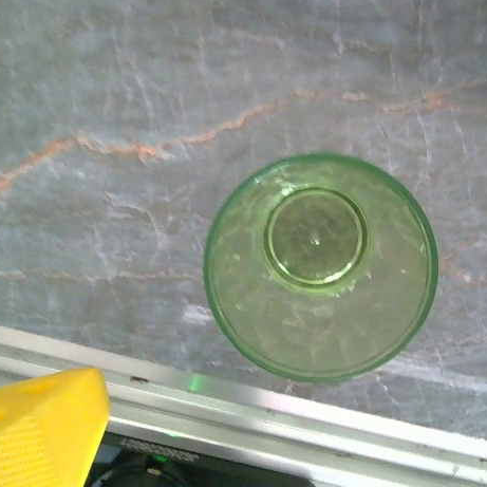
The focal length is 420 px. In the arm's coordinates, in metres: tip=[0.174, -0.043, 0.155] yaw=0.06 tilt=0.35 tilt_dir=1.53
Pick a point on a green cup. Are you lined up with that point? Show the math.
Green cup: pixel (322, 262)
Spot straight below the gripper: (301, 268)
Error right in the picture ≈ 0.012 m
Error up in the picture ≈ 0.003 m
Picture right, in the arm's axes = (cos(yaw), sin(yaw)) = (cos(0.06), sin(0.06)) = (0.998, 0.060)
Picture up, in the arm's axes = (-sin(yaw), cos(yaw)) = (-0.060, 0.998)
Move = error right × picture right + error up × picture up = 0.012 × (0.998, 0.060) + 0.003 × (-0.060, 0.998) = (0.012, 0.004) m
Goal = tip + move = (0.174, -0.043) + (0.012, 0.004) = (0.186, -0.039) m
Distance to move = √(0.012² + 0.004²) = 0.013 m
Lined up (within 0.02 m)? 0.013 < 0.02, so yes
